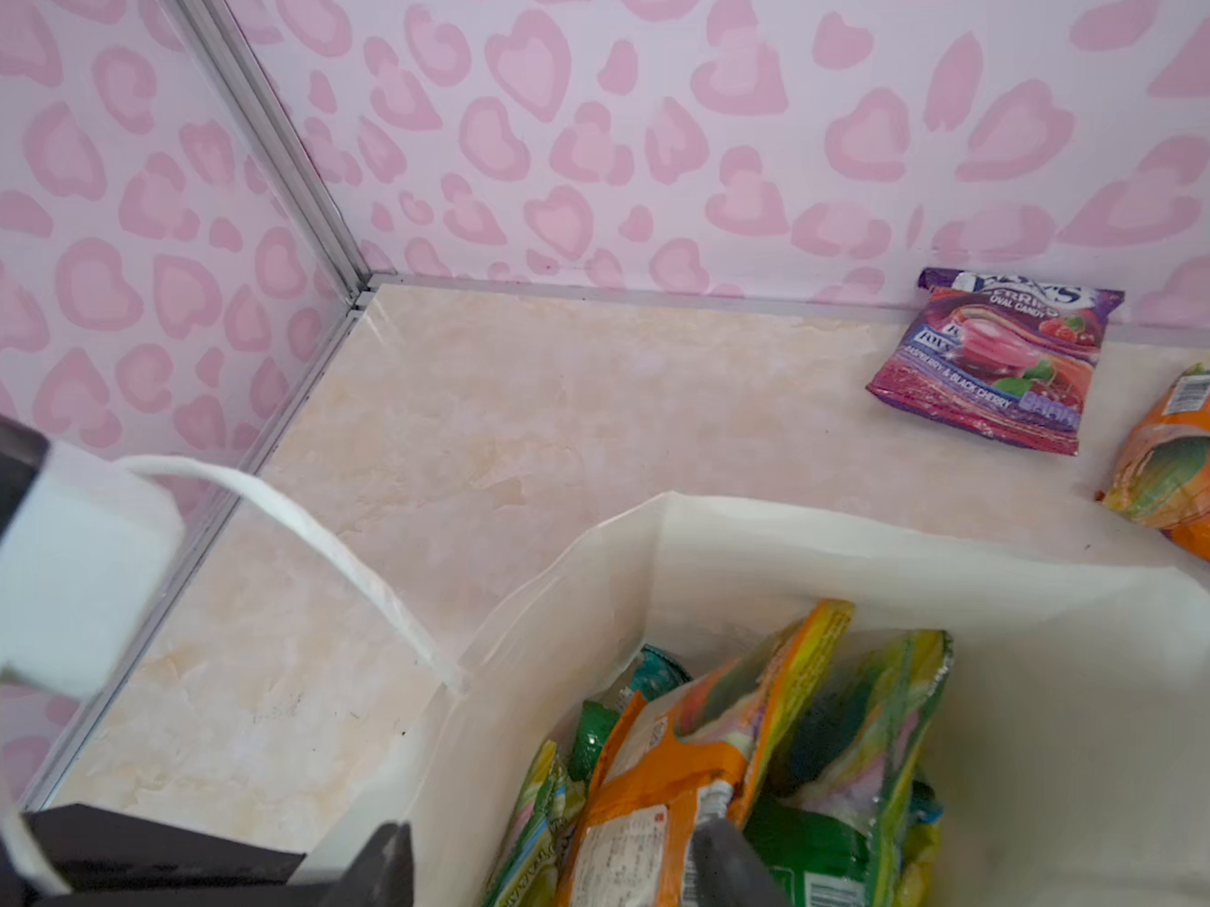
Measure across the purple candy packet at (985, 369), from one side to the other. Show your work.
Actual span ≈ 12.1 cm
Opposite edges: (968, 431), (1013, 276)
Apparent span = √((1013 - 968)² + (431 - 276)²) = 161 px
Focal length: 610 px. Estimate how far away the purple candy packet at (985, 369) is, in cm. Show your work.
Depth = focal length · actual span / apparent span = 610 · 12.1 / 161 = 45.8 cm
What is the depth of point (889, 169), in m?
0.451
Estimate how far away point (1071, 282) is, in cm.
46.5
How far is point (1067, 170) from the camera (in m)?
0.410
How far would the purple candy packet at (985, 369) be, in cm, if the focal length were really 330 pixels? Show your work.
Depth = focal length · actual span / apparent span = 330 · 12.1 / 161 = 24.8 cm
